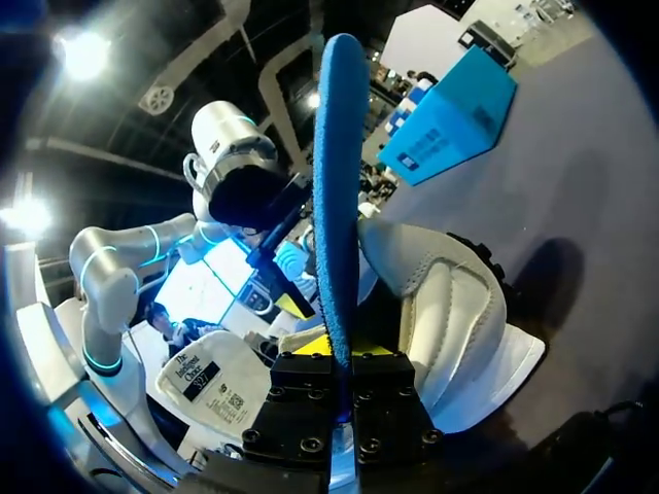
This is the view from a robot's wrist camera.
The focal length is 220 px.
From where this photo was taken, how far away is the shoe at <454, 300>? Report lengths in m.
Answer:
0.083 meters
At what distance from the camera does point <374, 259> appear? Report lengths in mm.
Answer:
88 millimeters
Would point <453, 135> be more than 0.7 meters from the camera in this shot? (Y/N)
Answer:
N
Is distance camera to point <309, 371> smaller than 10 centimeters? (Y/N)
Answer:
Y
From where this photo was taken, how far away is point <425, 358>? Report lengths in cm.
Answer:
7.8 centimeters
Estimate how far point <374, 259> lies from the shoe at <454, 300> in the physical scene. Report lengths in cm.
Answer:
4.0 centimeters
